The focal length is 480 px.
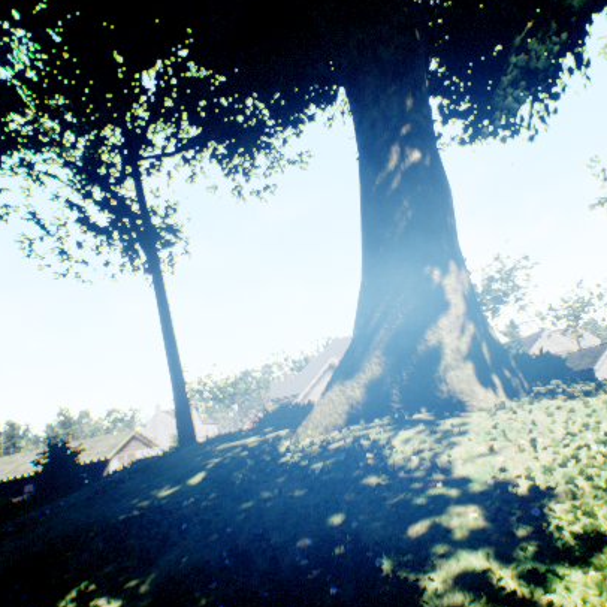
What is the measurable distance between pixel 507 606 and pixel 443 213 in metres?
6.89

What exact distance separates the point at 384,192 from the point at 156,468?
833 cm

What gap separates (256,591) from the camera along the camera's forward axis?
5.19 m

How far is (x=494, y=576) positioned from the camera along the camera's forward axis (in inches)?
161

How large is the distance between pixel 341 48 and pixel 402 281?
217 inches

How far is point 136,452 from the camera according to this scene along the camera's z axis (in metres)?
53.1

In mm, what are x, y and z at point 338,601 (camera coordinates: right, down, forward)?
(349, 2782, 4455)

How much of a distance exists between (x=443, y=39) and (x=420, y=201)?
33.8 ft

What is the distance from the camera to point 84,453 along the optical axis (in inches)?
1916

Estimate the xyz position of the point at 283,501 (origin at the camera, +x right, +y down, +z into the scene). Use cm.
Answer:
(-24, 273, 666)

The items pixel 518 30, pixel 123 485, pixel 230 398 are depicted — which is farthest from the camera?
pixel 230 398

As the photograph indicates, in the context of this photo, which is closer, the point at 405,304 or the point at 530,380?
the point at 405,304

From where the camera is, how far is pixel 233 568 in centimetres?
562

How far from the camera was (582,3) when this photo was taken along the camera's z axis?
1273cm

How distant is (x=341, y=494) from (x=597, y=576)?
3186mm

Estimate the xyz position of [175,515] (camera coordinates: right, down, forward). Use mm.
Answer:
(-2001, 3397, 7968)

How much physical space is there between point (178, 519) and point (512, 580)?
5.35m

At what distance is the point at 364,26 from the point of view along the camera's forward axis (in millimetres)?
9984

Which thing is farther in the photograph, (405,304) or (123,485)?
(123,485)

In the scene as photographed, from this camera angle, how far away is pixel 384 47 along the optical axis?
966 centimetres

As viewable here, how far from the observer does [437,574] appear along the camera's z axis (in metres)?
4.33

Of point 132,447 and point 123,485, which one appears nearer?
point 123,485

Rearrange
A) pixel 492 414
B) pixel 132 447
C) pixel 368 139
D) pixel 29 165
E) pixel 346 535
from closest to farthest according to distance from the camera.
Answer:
pixel 346 535, pixel 492 414, pixel 368 139, pixel 29 165, pixel 132 447
